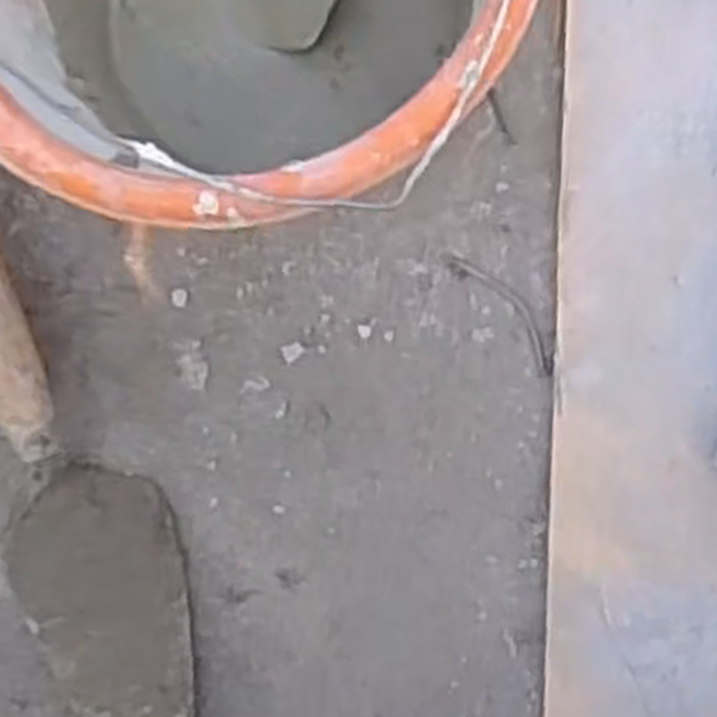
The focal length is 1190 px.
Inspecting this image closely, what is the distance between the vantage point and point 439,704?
0.57 m

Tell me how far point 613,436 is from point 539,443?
0.127ft

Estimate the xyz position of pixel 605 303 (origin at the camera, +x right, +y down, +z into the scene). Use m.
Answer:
(0.120, -0.027, 0.571)

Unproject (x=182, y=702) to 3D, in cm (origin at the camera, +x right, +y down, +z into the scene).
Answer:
(-8.7, 16.9, 58.1)

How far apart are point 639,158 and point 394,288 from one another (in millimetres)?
136

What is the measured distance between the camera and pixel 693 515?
1.786 ft

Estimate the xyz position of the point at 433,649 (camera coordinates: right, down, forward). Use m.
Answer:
(0.036, 0.143, 0.571)

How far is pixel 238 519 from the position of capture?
1.958 ft

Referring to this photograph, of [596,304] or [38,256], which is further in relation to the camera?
[38,256]

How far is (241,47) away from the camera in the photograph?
595mm

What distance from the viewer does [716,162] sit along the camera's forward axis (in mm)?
576

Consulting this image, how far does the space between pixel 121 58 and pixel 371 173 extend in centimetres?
21.0

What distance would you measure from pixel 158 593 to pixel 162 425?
84 mm

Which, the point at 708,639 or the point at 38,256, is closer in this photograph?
the point at 708,639

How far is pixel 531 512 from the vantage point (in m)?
0.57

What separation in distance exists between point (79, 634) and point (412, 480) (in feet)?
0.60

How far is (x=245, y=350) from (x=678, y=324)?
21.6 centimetres

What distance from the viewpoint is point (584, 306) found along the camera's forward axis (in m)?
0.57

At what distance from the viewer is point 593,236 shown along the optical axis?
578 millimetres

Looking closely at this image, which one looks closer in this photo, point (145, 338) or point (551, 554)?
point (551, 554)

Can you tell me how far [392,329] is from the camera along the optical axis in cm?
60.0
